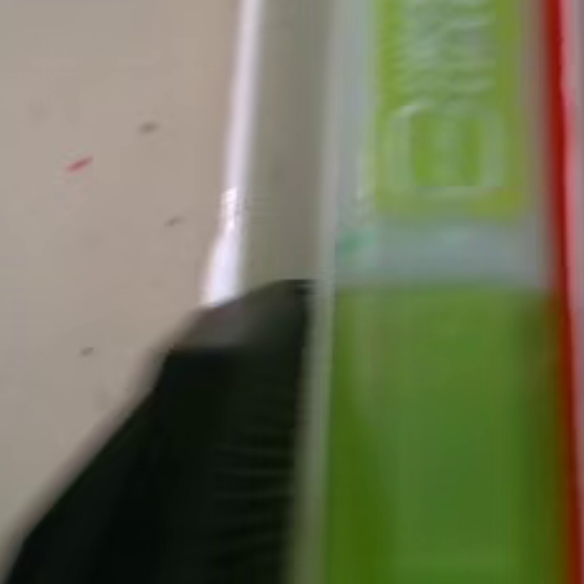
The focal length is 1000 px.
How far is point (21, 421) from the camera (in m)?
0.114
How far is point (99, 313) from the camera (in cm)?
11.9
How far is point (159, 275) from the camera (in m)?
0.122
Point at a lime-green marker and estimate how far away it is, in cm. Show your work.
Location: (441, 346)
Edges: (338, 183), (539, 183)
Size in the image = 539 − 338 = 201 px
Actual size ≈ 2.4 cm
Depth = focal length × actual size / size in the image = 1000 × 2.4 / 201 = 11.9 cm
